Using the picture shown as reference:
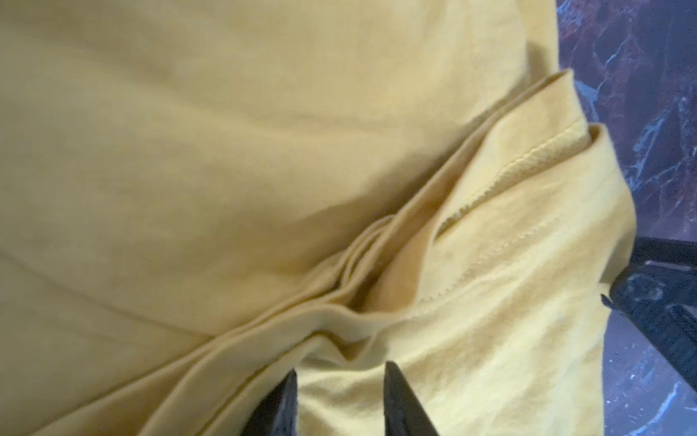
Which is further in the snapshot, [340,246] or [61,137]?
[340,246]

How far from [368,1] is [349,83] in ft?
0.069

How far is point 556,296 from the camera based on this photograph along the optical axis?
0.122 meters

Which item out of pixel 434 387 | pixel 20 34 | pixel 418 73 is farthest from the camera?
pixel 434 387

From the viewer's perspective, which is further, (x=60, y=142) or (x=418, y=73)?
(x=418, y=73)

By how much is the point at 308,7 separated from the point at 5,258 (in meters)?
0.092

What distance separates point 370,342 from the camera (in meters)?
0.095

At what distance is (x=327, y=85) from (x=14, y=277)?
3.48 inches

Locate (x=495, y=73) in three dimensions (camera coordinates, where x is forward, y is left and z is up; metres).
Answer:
(0.100, -0.051, 0.047)

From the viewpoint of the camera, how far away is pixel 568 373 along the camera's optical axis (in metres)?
0.137

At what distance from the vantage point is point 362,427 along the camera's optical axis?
105 millimetres

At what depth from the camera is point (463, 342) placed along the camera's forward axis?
11.3 centimetres

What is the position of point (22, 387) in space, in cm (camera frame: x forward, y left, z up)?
(6.6, 8.0, -3.9)

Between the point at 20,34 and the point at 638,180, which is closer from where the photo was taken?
the point at 20,34

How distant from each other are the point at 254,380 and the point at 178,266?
3.8cm

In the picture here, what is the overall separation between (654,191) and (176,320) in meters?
0.267

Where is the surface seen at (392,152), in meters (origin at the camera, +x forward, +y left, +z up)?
(0.092, -0.014, 0.020)

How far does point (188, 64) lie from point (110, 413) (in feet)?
0.288

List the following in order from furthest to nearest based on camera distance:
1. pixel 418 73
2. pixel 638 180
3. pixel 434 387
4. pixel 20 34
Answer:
pixel 638 180 > pixel 434 387 > pixel 418 73 > pixel 20 34

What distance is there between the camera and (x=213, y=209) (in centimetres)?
7.7

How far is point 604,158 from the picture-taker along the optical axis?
0.374 ft

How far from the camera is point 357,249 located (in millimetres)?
93

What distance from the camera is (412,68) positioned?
89 millimetres
